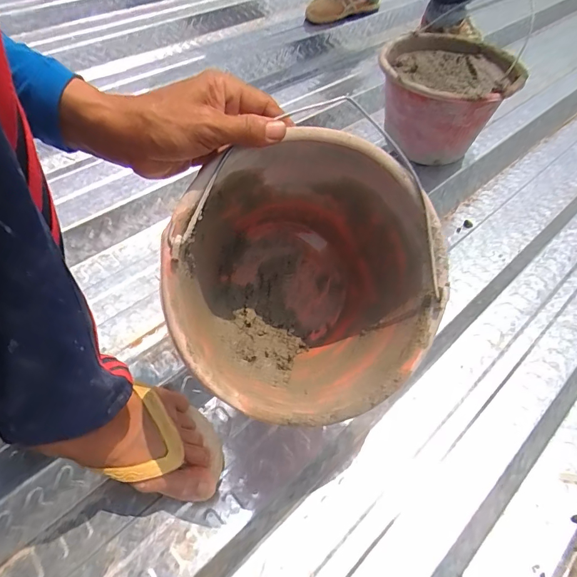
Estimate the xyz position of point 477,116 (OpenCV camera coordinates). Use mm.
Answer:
(318, -289, 695)

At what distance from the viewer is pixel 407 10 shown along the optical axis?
1338mm

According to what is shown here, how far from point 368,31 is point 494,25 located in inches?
21.04

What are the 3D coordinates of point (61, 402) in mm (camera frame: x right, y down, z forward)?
(-177, 89, 323)

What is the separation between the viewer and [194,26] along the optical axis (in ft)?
4.398

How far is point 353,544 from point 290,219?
1.144 ft

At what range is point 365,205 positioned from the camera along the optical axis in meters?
0.429

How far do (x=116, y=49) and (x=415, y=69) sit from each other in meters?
0.888

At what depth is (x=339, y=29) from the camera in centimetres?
126.8

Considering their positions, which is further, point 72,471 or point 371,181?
point 72,471

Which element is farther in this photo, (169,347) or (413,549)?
(169,347)

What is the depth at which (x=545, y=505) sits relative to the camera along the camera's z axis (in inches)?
18.49

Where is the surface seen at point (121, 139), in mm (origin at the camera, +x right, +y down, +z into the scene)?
(-127, -113, 313)

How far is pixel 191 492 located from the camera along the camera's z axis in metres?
0.440

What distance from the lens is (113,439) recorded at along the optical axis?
1.309 feet

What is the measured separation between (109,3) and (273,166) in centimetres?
163.8

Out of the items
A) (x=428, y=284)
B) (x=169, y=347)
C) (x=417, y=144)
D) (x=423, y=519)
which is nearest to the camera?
(x=428, y=284)

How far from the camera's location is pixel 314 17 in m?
1.266

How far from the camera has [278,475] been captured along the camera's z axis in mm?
477

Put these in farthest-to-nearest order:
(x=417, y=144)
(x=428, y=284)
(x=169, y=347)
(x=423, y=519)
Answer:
(x=417, y=144)
(x=169, y=347)
(x=423, y=519)
(x=428, y=284)

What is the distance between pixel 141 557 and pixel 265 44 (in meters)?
1.218

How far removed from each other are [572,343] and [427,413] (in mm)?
236

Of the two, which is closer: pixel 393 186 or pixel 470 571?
pixel 393 186
